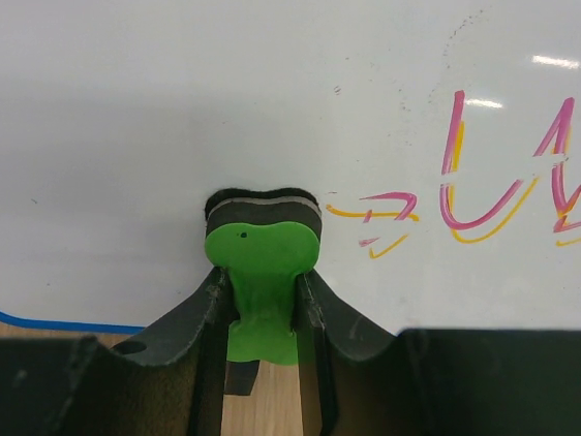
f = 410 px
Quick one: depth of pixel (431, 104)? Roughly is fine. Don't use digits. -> one hundred thirty-one millimetres
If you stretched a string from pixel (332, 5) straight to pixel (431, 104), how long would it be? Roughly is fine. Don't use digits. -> forty-four millimetres
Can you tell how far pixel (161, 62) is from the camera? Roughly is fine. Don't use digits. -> one hundred twenty-three millimetres
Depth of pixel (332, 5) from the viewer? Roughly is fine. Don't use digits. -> one hundred thirteen millimetres
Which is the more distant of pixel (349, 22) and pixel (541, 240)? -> pixel (541, 240)
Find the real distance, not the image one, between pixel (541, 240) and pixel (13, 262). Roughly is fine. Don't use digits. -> two hundred twenty-one millimetres
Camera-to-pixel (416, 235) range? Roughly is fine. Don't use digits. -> one hundred sixty-one millimetres
